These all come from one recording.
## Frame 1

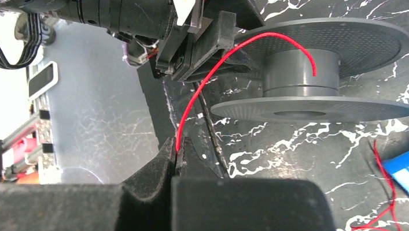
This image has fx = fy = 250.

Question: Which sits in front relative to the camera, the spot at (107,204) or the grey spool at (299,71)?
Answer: The nearer one is the spot at (107,204).

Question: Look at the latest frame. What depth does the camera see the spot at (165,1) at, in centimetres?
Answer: Depth: 16.3 cm.

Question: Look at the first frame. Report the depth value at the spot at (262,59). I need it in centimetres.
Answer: Looks like 26.9 cm.

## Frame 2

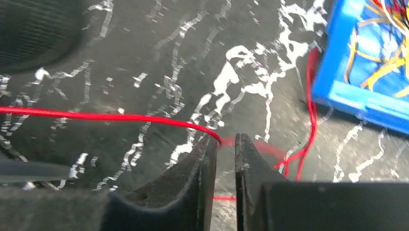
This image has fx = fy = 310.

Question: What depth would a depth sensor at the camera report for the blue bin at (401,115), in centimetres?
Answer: Roughly 19.7 cm.

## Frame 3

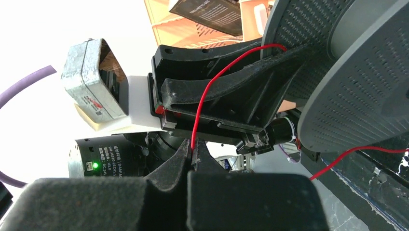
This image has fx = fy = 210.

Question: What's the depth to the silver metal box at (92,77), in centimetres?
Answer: The depth is 12.6 cm.

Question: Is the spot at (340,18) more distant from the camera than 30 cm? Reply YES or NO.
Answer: NO.

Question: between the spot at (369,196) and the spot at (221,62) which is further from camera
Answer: the spot at (369,196)

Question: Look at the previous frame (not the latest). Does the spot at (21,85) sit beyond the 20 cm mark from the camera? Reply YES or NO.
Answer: YES.

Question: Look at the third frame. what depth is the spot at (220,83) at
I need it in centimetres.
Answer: Somewhere near 15.6 cm.

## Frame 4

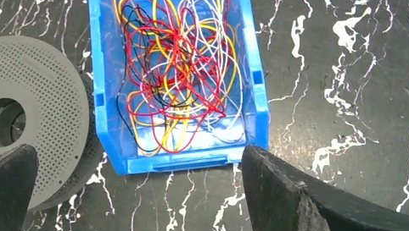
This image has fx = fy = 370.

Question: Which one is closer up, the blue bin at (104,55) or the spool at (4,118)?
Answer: The blue bin is nearer the lens.

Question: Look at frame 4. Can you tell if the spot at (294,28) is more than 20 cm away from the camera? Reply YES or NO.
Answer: YES.

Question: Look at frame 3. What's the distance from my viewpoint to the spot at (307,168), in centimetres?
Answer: Its depth is about 49.1 cm.

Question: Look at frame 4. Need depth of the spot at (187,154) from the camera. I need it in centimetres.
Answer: About 37.3 cm from the camera.

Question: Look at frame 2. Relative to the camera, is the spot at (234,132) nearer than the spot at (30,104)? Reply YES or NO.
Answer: YES.

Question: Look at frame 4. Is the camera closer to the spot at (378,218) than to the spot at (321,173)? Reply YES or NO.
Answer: YES.

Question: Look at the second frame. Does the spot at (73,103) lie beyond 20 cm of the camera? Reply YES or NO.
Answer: YES.

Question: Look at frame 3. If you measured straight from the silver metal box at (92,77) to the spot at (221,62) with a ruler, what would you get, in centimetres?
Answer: Looks like 10.1 cm.

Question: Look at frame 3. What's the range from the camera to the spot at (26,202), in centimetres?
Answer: 3.1 cm from the camera.

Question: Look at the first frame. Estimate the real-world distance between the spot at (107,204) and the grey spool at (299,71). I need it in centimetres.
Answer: That's roughly 23.3 cm.

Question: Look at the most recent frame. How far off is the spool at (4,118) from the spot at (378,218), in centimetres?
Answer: It's about 43.6 cm.

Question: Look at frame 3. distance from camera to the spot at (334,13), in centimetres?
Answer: That's 13.8 cm.

